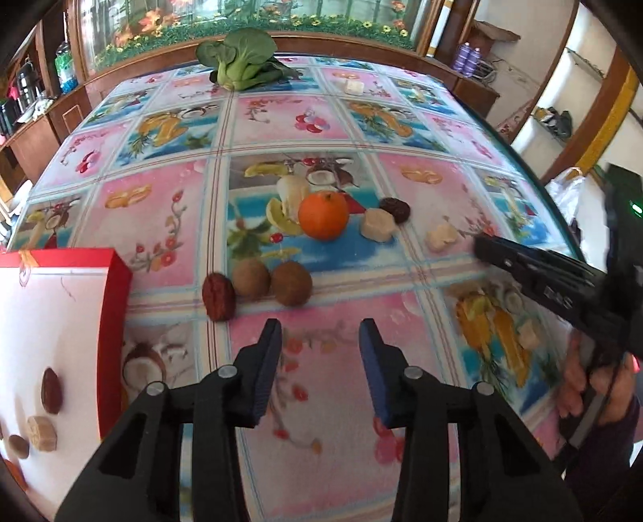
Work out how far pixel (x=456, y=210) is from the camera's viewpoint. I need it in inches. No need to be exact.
8 inches.
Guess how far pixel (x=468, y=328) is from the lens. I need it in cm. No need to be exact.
15 centimetres.
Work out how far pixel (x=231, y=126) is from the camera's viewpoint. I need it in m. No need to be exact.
0.23 metres.
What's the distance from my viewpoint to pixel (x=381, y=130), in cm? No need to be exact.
26 centimetres.
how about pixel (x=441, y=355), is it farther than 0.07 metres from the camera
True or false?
True.
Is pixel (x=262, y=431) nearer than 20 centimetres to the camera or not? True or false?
True.
